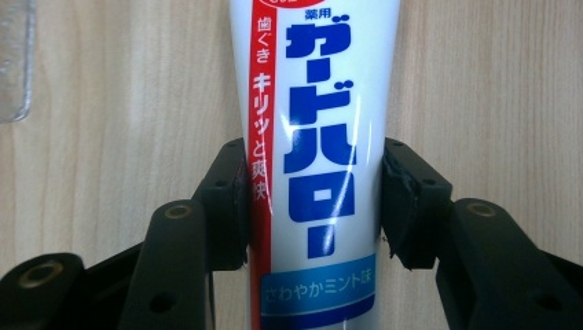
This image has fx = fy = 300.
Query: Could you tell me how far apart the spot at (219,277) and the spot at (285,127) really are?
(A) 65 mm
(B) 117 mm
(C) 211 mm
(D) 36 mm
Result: A
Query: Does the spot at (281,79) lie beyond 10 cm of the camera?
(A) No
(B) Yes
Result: A
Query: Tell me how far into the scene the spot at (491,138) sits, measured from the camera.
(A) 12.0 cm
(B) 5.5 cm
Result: A
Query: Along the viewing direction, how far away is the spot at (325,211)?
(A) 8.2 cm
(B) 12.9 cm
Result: A
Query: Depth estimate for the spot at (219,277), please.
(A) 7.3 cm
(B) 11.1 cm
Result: B
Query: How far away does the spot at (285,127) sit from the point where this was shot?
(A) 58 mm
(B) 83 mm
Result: B
